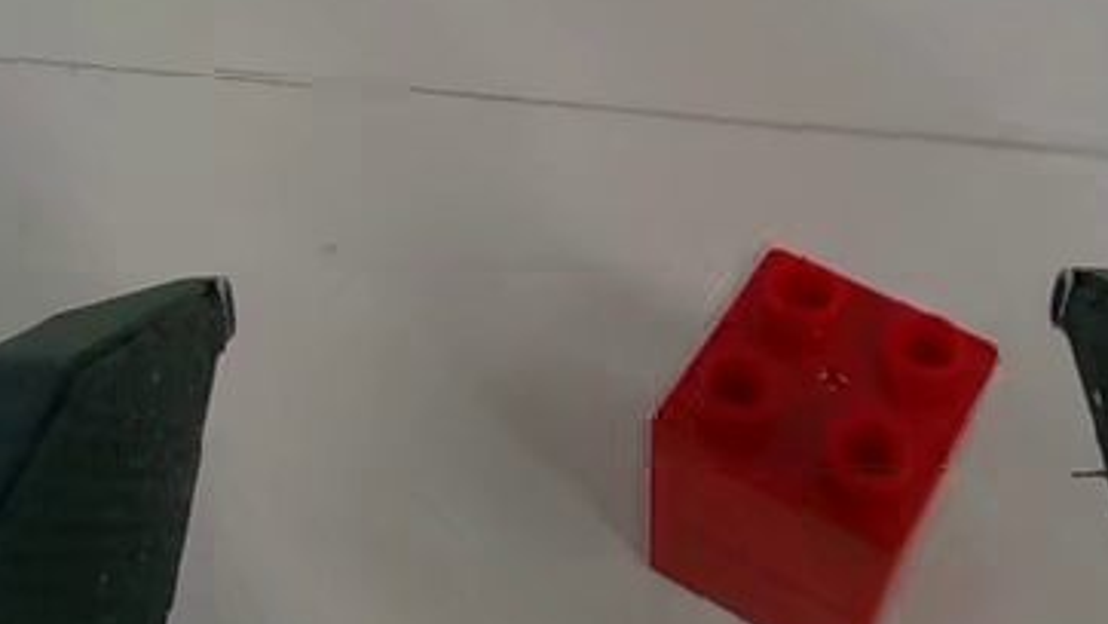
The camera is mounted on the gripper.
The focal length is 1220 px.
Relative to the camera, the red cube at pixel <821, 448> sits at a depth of 0.137 m.
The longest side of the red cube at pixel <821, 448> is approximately 0.047 m.
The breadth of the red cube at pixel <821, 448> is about 0.032 m.
